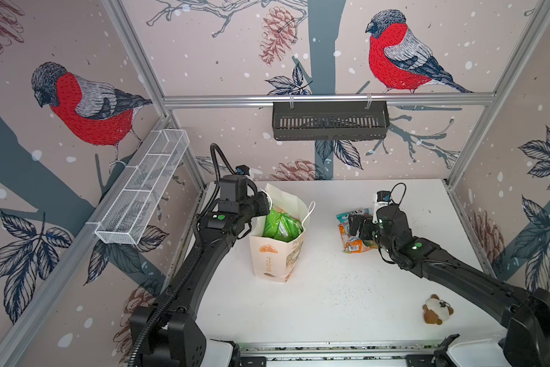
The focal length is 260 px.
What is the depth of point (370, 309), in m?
0.863
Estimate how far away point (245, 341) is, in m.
0.803
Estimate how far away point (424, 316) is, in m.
0.827
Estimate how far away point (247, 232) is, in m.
0.672
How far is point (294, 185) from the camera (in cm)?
125.6
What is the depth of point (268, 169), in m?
1.216
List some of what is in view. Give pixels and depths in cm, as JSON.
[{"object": "black hanging metal shelf", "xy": [313, 122], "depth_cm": 107.0}, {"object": "white wire mesh basket", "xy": [169, 145], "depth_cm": 93.4}]
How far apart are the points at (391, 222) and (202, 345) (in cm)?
45.5
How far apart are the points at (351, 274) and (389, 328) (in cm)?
20.7
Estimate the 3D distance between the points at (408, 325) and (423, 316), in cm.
5.5
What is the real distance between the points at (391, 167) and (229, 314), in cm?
90.4
